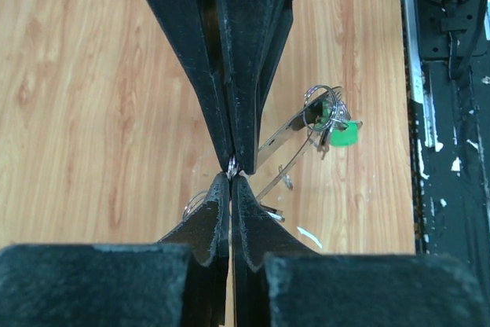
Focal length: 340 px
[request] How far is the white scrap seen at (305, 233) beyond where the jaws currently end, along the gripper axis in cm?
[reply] 8.3 centimeters
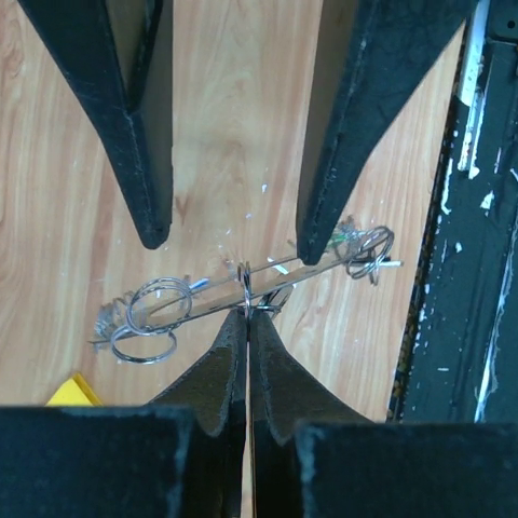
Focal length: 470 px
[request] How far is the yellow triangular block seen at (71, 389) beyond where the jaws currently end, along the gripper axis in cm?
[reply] 8.4 centimeters
